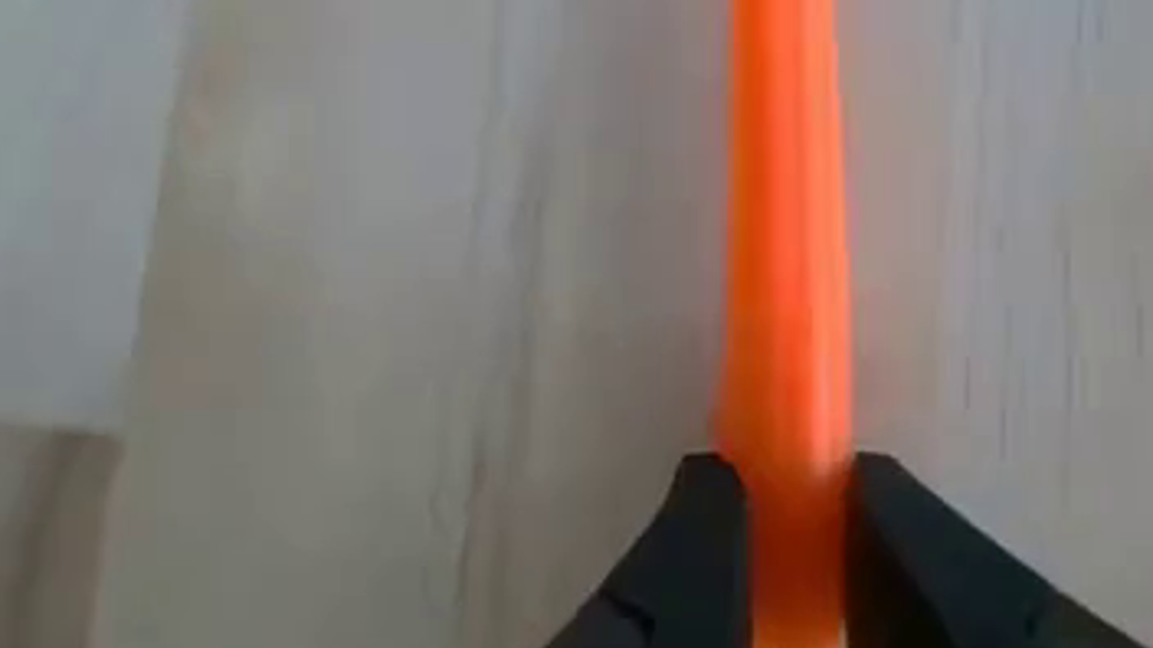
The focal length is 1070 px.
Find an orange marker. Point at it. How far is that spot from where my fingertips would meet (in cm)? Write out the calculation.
Where the fingertips would meet: at (804, 499), depth: about 10.9 cm
Orange marker: at (787, 450), depth: about 9.0 cm
Forward = object depth - fingertip depth = 9.0 - 10.9 = -1.9 cm
Right of the fingertips: about -0.3 cm
Down from the fingertips: about -0.7 cm
Total distance = sqrt(forward^2 + right^2 + down^2) = sqrt((-1.9)^2 + (-0.3)^2 + (-0.7)^2) = 2.0 cm
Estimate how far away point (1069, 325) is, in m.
0.10
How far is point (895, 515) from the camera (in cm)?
8.6
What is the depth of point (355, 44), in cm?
9.5
